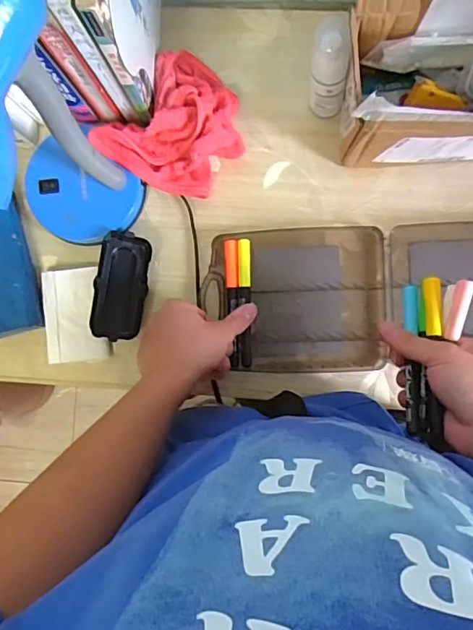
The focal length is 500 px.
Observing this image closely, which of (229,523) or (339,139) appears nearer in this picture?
(229,523)

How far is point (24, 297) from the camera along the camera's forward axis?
0.525 meters

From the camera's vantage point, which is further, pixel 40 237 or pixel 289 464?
pixel 40 237

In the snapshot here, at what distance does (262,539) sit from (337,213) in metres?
0.391

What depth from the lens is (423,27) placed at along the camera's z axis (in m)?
0.433

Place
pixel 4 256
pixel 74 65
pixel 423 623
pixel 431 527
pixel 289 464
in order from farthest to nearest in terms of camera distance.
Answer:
pixel 4 256 → pixel 74 65 → pixel 289 464 → pixel 431 527 → pixel 423 623

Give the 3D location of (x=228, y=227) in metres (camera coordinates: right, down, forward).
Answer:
(-0.009, -0.095, 0.539)

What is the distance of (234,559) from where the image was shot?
21.4 cm

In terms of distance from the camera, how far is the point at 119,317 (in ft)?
1.714

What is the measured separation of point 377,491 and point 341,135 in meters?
0.398

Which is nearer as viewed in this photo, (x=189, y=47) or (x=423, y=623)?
(x=423, y=623)

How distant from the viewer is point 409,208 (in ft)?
1.726

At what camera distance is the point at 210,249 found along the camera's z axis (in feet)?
1.759

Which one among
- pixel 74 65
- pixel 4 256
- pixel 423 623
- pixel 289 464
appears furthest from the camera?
pixel 4 256

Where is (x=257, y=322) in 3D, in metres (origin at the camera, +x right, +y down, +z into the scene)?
(0.022, 0.008, 0.539)

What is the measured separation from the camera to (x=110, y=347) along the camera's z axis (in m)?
0.536

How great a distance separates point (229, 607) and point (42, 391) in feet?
3.648

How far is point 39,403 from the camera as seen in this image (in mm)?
1212

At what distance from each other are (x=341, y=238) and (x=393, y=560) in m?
0.380

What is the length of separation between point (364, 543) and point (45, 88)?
0.344 m

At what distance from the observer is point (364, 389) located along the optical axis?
52.9 cm

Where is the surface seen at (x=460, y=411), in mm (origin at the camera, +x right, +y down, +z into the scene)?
(164, 71, 365)

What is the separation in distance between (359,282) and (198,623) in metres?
0.405
